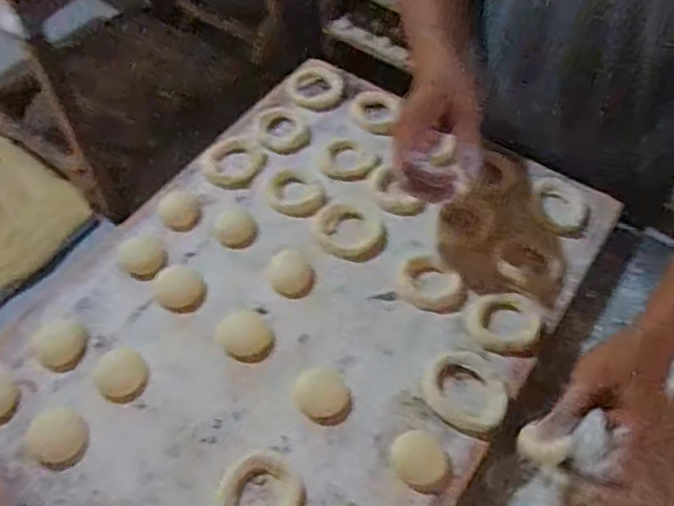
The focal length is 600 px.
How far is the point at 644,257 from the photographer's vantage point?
64.5 centimetres

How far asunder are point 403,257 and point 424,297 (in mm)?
50

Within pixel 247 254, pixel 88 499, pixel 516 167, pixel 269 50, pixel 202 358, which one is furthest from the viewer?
pixel 269 50

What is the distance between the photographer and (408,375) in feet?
1.795

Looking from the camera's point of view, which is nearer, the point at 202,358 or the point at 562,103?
the point at 202,358

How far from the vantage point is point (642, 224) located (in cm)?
64.8

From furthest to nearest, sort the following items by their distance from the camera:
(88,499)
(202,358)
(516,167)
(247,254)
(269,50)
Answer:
(269,50) > (516,167) > (247,254) > (202,358) > (88,499)

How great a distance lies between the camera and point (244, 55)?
199.0 cm

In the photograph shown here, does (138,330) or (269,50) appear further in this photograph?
(269,50)

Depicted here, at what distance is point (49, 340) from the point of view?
0.562 m

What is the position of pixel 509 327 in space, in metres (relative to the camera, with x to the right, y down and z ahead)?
(0.163, 0.070, 0.567)

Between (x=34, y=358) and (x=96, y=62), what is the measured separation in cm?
131.6

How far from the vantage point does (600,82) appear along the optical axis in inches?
24.61

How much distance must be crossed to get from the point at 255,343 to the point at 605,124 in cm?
43.1

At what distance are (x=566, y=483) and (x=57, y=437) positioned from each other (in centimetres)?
44.5

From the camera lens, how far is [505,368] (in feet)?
1.791

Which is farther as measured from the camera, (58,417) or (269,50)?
(269,50)

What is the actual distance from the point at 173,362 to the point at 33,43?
121.6 cm

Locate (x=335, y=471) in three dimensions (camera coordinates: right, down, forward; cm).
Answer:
(-0.1, 18.1, 49.8)

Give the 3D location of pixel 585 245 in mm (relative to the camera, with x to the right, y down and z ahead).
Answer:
(263, -8, 636)

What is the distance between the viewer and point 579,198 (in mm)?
664

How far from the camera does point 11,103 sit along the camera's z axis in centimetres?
207.3

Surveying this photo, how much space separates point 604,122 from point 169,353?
50.4 cm
